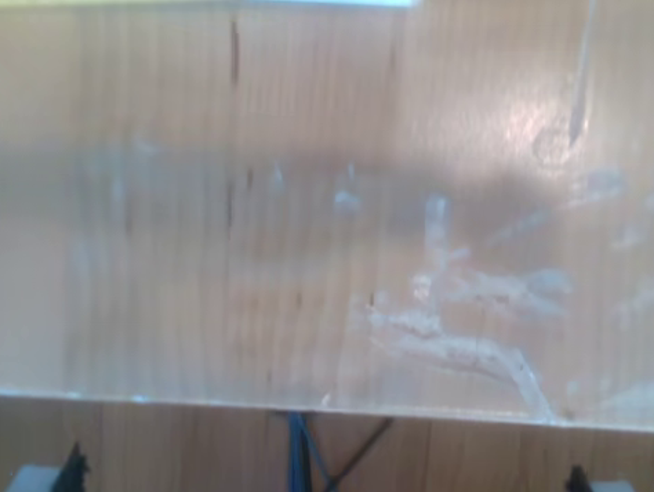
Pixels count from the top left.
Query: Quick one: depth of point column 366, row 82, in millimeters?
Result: 221 millimeters.
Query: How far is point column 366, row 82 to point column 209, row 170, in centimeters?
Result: 4.7 centimeters.
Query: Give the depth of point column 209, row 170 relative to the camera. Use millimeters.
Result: 223 millimeters.
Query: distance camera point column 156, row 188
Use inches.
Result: 8.8 inches.
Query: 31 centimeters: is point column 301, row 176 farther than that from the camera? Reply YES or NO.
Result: NO.
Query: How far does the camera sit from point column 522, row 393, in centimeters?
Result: 23.1 centimeters.
